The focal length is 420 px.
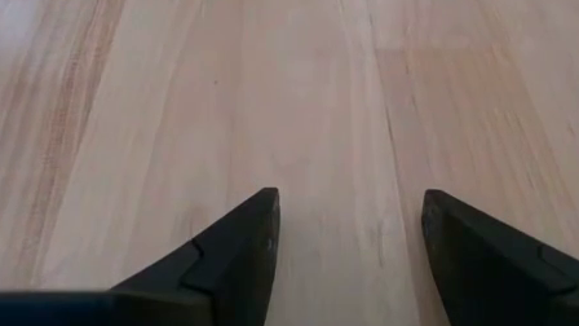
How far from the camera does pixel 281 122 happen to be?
131mm

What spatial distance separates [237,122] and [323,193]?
3.6cm

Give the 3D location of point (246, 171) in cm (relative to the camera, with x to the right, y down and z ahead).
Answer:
(-1.2, 0.2, 12.3)

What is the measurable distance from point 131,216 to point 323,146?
0.06m

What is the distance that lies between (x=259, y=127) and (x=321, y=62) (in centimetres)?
3.2

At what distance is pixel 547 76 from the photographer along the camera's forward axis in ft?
0.43

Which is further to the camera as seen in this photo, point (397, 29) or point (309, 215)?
point (397, 29)

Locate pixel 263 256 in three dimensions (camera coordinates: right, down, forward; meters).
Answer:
(-0.005, 0.019, 0.086)

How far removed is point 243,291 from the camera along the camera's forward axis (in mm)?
74

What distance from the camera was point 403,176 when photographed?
0.387ft

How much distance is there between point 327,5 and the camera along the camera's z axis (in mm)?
155

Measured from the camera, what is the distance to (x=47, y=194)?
124mm

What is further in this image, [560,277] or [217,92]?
[217,92]

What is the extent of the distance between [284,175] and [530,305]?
0.07 metres

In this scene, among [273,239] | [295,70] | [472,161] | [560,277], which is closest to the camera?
[560,277]

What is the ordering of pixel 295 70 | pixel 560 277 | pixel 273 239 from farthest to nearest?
pixel 295 70
pixel 273 239
pixel 560 277

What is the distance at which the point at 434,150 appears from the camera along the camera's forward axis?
12.1cm

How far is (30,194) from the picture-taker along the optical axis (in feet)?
0.41

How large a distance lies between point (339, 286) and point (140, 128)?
0.252ft

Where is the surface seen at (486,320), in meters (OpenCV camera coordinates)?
(0.035, 0.028, 0.075)

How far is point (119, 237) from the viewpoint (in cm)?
11.6

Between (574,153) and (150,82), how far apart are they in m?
0.13

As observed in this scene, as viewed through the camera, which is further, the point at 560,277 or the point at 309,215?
the point at 309,215
